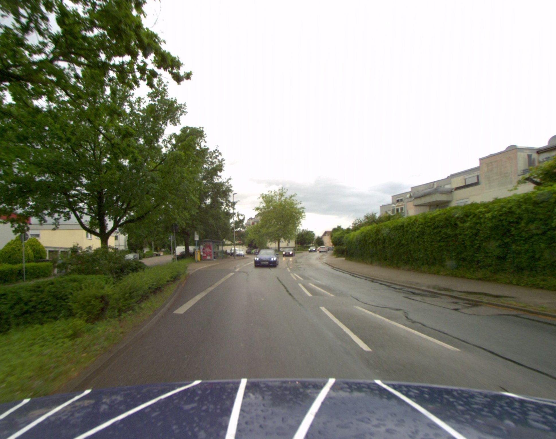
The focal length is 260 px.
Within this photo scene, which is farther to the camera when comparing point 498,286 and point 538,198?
point 498,286

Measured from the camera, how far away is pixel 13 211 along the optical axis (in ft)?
37.0

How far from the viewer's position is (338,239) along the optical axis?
143 feet

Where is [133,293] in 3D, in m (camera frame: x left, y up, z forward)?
(3.18, -1.60, 5.17)

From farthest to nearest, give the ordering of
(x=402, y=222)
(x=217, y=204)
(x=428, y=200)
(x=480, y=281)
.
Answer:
(x=217, y=204) > (x=428, y=200) > (x=402, y=222) > (x=480, y=281)

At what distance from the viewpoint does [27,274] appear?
15.0 m

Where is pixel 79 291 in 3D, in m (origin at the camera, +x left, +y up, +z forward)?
(3.92, -1.39, 4.51)

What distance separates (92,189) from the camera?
1068 centimetres

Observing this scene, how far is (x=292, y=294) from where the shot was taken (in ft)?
30.0

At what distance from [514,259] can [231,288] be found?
10.3 meters

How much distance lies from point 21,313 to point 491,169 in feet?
106

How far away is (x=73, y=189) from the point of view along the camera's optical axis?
9.95m

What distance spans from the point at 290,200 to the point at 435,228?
54.4 m

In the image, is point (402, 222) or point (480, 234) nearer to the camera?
point (480, 234)

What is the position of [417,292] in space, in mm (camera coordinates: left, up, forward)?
(-4943, -2685, 9944)

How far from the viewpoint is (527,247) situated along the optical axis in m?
9.94

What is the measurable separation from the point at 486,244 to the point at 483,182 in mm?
18862

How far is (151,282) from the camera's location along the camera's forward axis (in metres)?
6.64

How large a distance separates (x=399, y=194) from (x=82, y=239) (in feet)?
215

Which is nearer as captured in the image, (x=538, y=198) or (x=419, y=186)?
(x=538, y=198)

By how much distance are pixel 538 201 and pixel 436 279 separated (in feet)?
15.2

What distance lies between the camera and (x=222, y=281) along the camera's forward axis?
12.4 meters

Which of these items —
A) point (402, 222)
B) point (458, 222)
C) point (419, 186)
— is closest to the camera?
point (458, 222)
